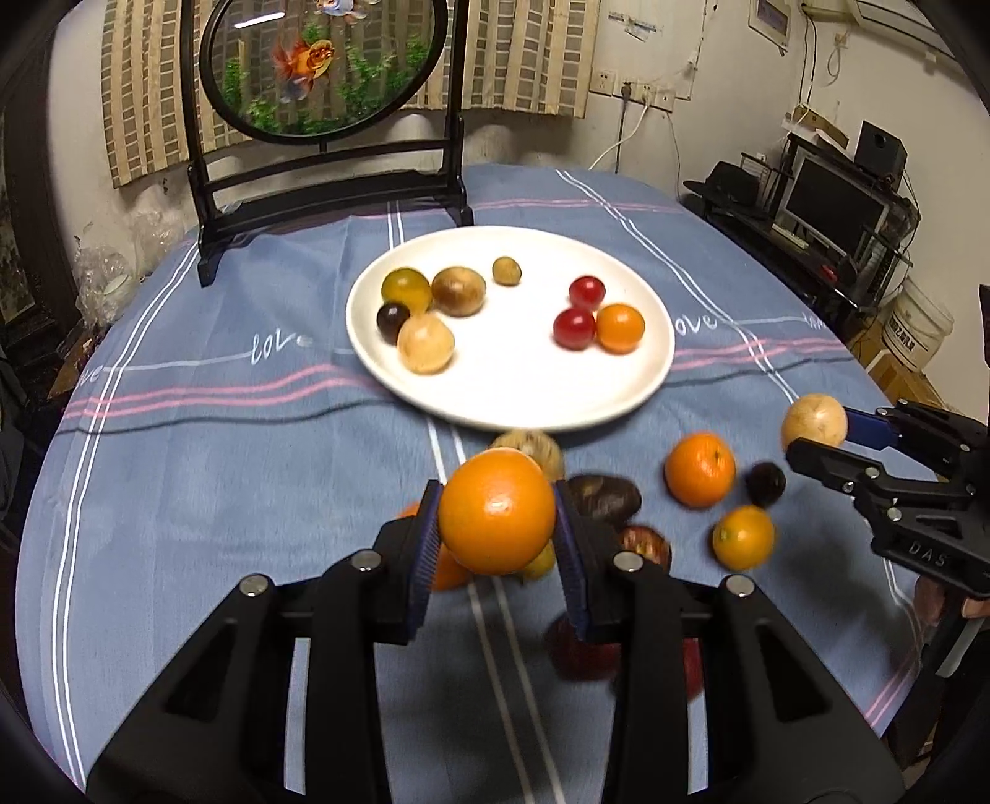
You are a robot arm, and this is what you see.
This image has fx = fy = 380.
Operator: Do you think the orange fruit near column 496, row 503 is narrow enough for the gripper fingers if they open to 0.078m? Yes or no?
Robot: Yes
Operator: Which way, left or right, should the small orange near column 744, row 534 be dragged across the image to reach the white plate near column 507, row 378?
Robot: Left
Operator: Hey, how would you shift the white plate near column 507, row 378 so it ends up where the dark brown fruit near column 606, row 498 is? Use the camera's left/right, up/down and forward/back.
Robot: Right: 0.046m / down: 0.062m / back: 0.091m
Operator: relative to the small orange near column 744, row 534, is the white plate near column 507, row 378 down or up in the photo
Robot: Up
